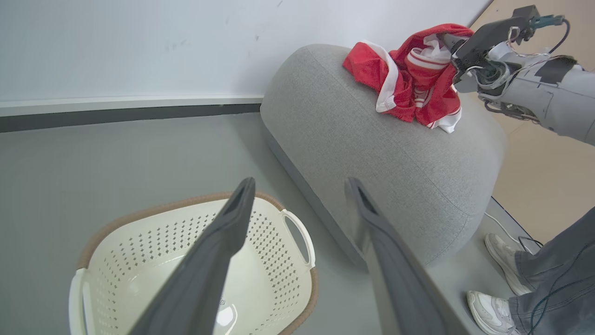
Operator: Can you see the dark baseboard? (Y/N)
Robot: Y
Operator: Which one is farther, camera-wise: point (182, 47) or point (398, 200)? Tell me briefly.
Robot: point (182, 47)
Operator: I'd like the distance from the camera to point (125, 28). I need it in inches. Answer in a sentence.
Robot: The depth is 15.4 inches.
